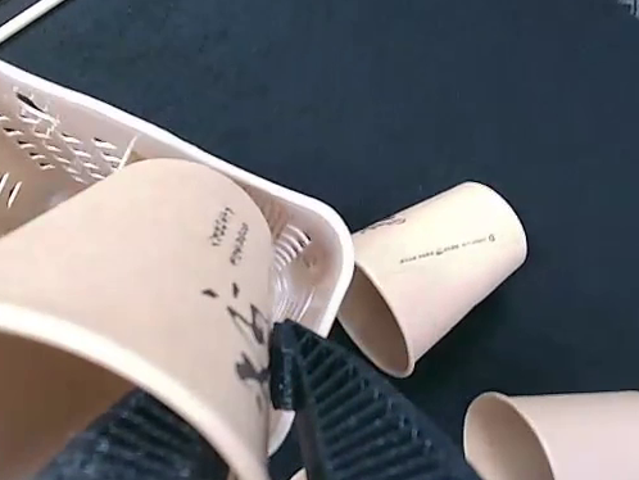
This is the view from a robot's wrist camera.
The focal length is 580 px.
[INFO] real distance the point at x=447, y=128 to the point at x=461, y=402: 15 centimetres.
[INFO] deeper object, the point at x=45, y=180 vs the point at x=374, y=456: The point at x=45, y=180.
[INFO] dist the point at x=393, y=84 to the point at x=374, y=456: 28 centimetres.
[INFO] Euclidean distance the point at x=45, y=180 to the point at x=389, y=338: 18 centimetres.
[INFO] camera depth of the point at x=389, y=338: 30 centimetres.
